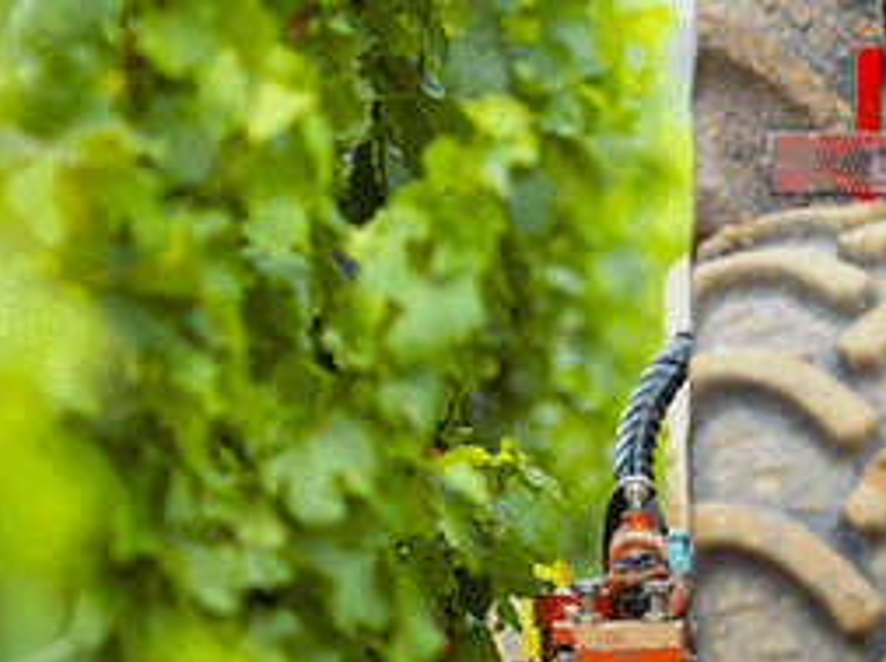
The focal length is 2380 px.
the coiled hose near [646, 429] distance from viewpoint = 2.49 m
lens-to-point at [835, 558] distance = 1.49 m
depth to the point at [404, 380] = 1.56 m
